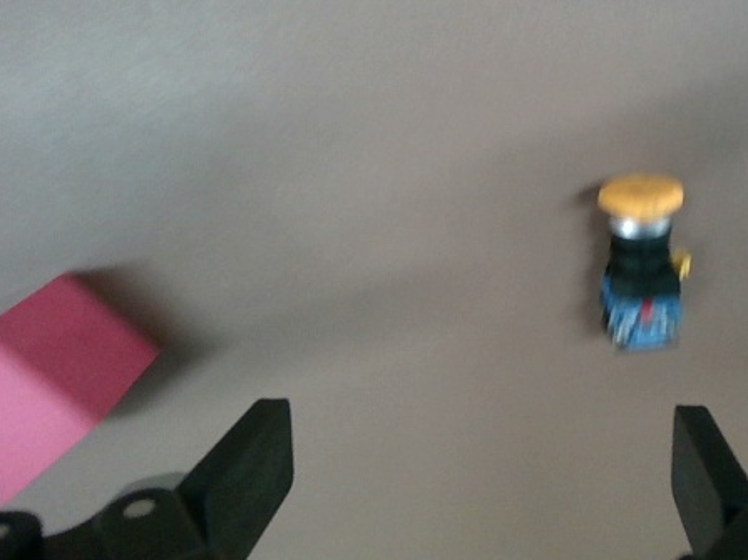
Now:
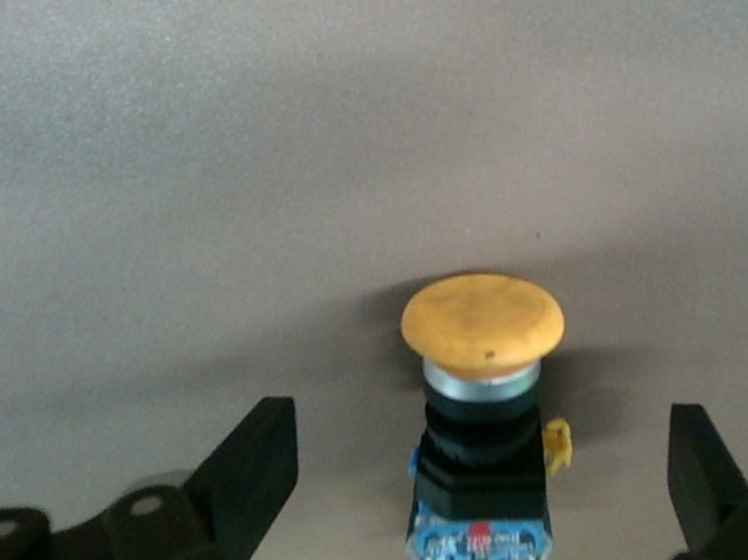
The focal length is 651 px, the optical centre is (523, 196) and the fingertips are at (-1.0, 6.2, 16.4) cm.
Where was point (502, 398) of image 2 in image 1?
[653, 237]
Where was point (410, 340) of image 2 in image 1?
[602, 207]
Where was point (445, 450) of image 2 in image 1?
[625, 264]
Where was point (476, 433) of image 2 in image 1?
[640, 254]
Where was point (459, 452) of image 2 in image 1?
[632, 264]
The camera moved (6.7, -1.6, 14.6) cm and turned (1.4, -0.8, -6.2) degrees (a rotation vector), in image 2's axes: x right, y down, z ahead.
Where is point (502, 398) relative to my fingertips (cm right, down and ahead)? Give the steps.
Same point in image 1: (653, 237)
Lens distortion: small
With the camera's turn undone = (653, 237) rotated by (-1.4, 0.8, 6.2) degrees = (657, 267)
Parallax in x = 657 - 502 = 155 px
Pixels from centre = 657 - 523 = 134 px
Depth = (focal length * move right - pixels from centre * move ahead) / parallax = (651 * 6.7 - 134 * 14.6) / 155 = (4361.7 - 1956.4) / 155 = 2405.3 / 155 = 15.5 cm
Right of the camera = (x - centre x) * depth / focal length = (502 - 523) * 15.5 / 651 = -0.5 cm
Down from the camera = (y - centre y) * depth / focal length = (398 - 196) * 15.5 / 651 = 4.8 cm
Offset = (right, down, depth) - fingertips = (-0.5, 4.8, 15.5) - (-1.0, 6.2, 16.4) = (0.5, -1.4, -0.9) cm
Between the fingers? maybe
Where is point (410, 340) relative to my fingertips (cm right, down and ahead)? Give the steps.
Same point in image 1: (602, 207)
Lens distortion: small
With the camera's turn undone = (602, 207) rotated by (-1.4, 0.8, 6.2) degrees = (609, 232)
Parallax in x = 609 - 410 = 199 px
Pixels from centre = 609 - 523 = 86 px
Depth = (focal length * move right - pixels from centre * move ahead) / parallax = (651 * 6.7 - 86 * 14.6) / 199 = (4361.7 - 1255.6) / 199 = 3106.1 / 199 = 15.6 cm
Right of the camera = (x - centre x) * depth / focal length = (410 - 523) * 15.6 / 651 = -2.7 cm
Down from the camera = (y - centre y) * depth / focal length = (340 - 196) * 15.6 / 651 = 3.5 cm
Offset = (right, down, depth) - fingertips = (-2.7, 3.5, 15.6) - (-1.0, 6.2, 16.4) = (-1.7, -2.7, -0.8) cm
Between the fingers? no
